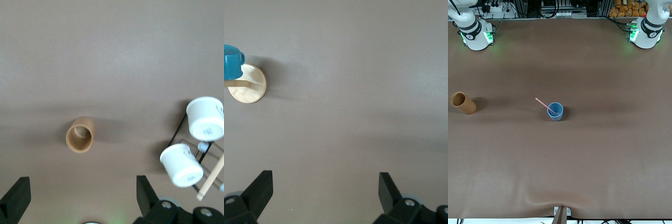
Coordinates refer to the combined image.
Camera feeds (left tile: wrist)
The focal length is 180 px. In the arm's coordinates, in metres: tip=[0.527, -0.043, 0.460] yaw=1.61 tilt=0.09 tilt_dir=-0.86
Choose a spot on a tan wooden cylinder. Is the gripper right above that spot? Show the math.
Tan wooden cylinder: pixel (80, 135)
Where the gripper would land: (101, 107)
Error right in the image ≈ -0.069 m
Error up in the image ≈ -0.088 m
Image right, in the arm's axes = (cos(yaw), sin(yaw)) = (cos(1.61), sin(1.61)) = (-0.039, 0.999)
Image up, in the arm's axes = (-sin(yaw), cos(yaw)) = (-0.999, -0.039)
Move = error right × image right + error up × image up = -0.069 × (-0.039, 0.999) + (-0.088) × (-0.999, -0.039) = (0.091, -0.065) m
Target = tip + move = (0.527, -0.043) + (0.091, -0.065) = (0.618, -0.108) m
Distance to move = √(0.091² + (-0.065)²) = 0.112 m
Lined up (within 0.02 m)? 0.112 ≥ 0.02, so no
